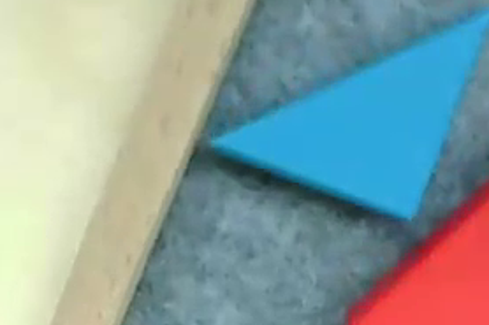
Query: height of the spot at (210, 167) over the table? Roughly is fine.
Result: 0 cm
